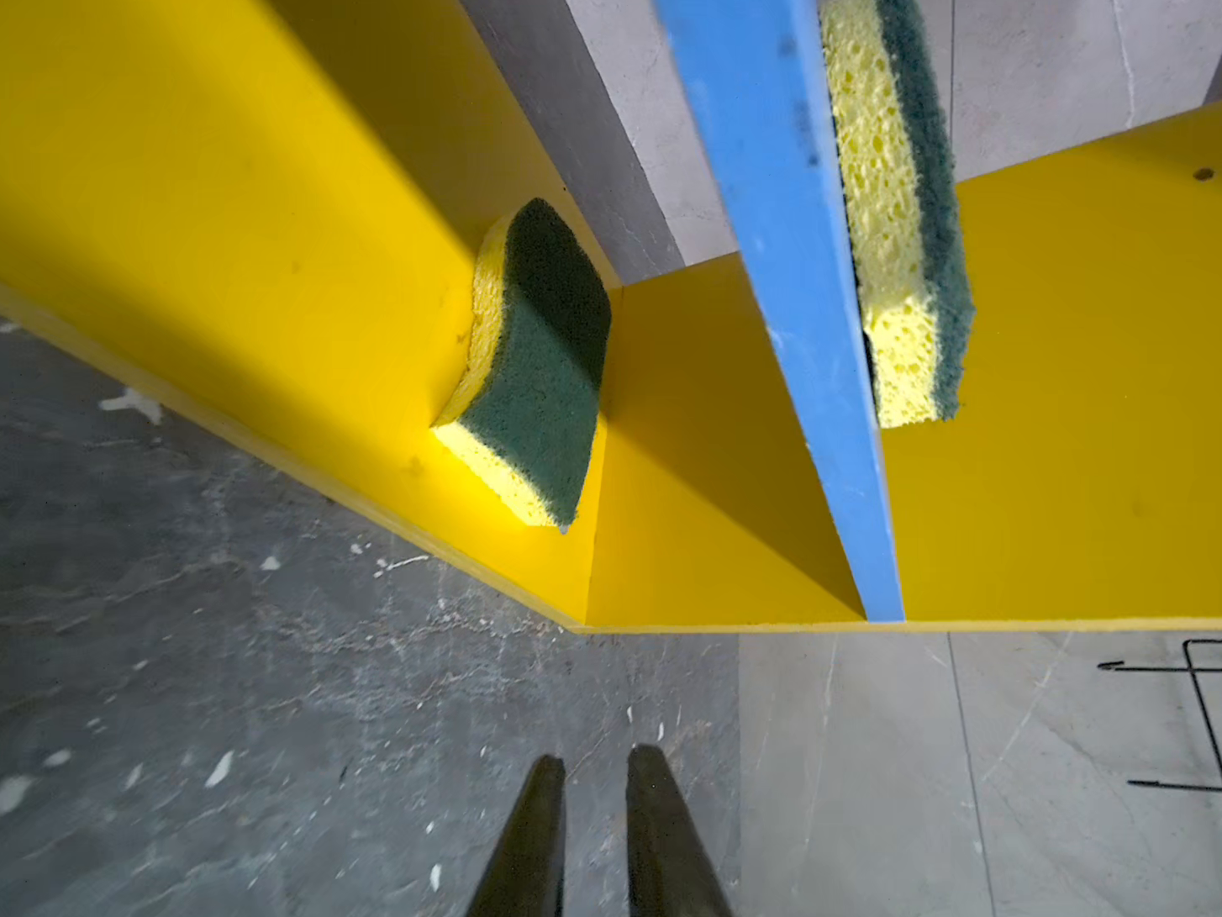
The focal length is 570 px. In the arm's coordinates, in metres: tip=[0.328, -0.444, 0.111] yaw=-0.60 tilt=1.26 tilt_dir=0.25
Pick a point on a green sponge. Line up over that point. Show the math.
Green sponge: at (519, 417)
Going straight down, the gripper lands at: (227, 765)
Offset right in the image ≈ 0.058 m
Offset up in the image ≈ 0.099 m
Image right, in the arm's axes = (cos(yaw), sin(yaw)) = (cos(-0.60), sin(-0.60)) = (0.825, -0.565)
Image up, in the arm's axes = (-sin(yaw), cos(yaw)) = (0.565, 0.825)
Move = offset right × image right + offset up × image up = 0.058 × (0.825, -0.565) + 0.099 × (0.565, 0.825) = (0.104, 0.049) m
Goal = tip + move = (0.328, -0.444) + (0.104, 0.049) = (0.432, -0.395) m
Length of the move = √(0.104² + 0.049²) = 0.115 m
Already lined up (within 0.02 m)? 0.115 ≥ 0.02, so no
